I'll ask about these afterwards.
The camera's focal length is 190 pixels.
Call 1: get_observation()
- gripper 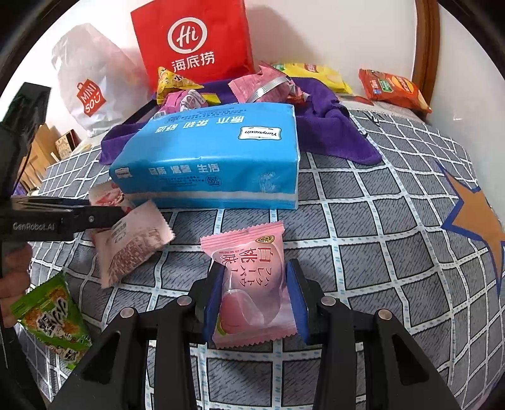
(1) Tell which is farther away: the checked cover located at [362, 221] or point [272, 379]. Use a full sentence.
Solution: Comparing how far the checked cover located at [362, 221] and point [272, 379] are from the camera, the farther is the checked cover located at [362, 221].
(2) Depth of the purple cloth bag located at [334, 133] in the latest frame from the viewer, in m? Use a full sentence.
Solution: Looking through the camera, the purple cloth bag located at [334, 133] in the latest frame is about 0.173 meters away.
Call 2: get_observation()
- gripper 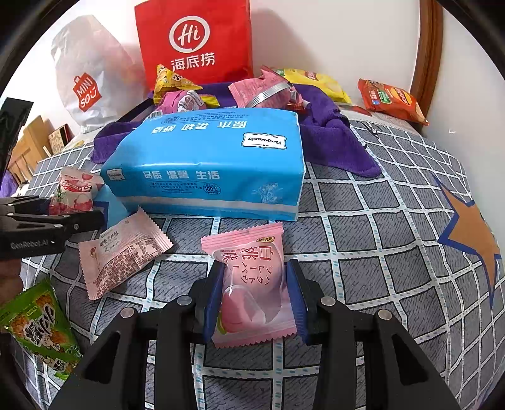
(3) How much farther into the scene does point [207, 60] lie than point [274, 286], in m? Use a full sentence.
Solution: The distance from the camera to point [207, 60] exceeds that to point [274, 286] by 0.177 meters.
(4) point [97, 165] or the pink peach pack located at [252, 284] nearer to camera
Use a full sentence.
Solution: Looking at point [97, 165] and the pink peach pack located at [252, 284], what sits nearer the lens is the pink peach pack located at [252, 284].
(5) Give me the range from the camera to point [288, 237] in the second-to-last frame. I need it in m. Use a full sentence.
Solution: In camera coordinates, point [288, 237] in the second-to-last frame has a depth of 0.137 meters.
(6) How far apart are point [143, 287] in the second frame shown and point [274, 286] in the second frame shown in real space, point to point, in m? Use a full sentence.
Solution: As the crow flies, point [143, 287] in the second frame shown to point [274, 286] in the second frame shown is 0.090 meters.
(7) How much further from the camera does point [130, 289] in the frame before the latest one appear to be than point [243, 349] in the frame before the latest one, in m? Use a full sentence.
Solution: The range offset of point [130, 289] in the frame before the latest one beyond point [243, 349] in the frame before the latest one is 0.027 meters.
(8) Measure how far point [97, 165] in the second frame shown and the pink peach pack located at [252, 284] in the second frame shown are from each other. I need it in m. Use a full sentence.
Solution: The estimated distance from the pink peach pack located at [252, 284] in the second frame shown to point [97, 165] in the second frame shown is 0.283 meters.
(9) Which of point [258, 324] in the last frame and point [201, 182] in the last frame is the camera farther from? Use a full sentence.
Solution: In terms of distance to the camera, between point [258, 324] in the last frame and point [201, 182] in the last frame the larger belongs to point [201, 182] in the last frame.
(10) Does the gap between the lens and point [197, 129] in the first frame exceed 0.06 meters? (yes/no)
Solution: yes
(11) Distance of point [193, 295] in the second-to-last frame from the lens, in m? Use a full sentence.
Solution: Measured from the camera, point [193, 295] in the second-to-last frame is 0.080 meters away.
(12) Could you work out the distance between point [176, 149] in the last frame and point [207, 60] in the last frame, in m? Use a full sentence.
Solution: Measured in 3D, the distance from point [176, 149] in the last frame to point [207, 60] in the last frame is 0.303 meters.
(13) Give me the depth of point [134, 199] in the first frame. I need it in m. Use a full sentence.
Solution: Point [134, 199] in the first frame appears at a camera distance of 0.156 meters.
